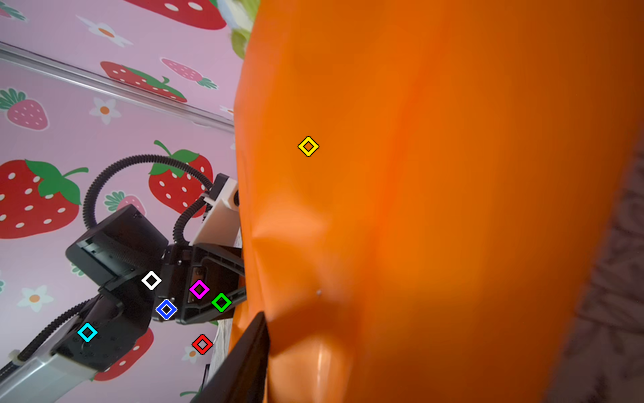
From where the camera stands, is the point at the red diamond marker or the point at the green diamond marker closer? Should be the point at the green diamond marker.
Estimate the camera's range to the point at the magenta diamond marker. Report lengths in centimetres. Around 20cm.
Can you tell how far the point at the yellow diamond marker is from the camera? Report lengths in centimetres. 7cm from the camera.
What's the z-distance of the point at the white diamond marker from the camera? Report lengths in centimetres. 26cm.
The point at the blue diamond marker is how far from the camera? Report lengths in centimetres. Roughly 20cm.
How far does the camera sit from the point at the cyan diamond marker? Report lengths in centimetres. Roughly 23cm.
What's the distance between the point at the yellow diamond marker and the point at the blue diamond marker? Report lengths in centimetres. About 21cm.
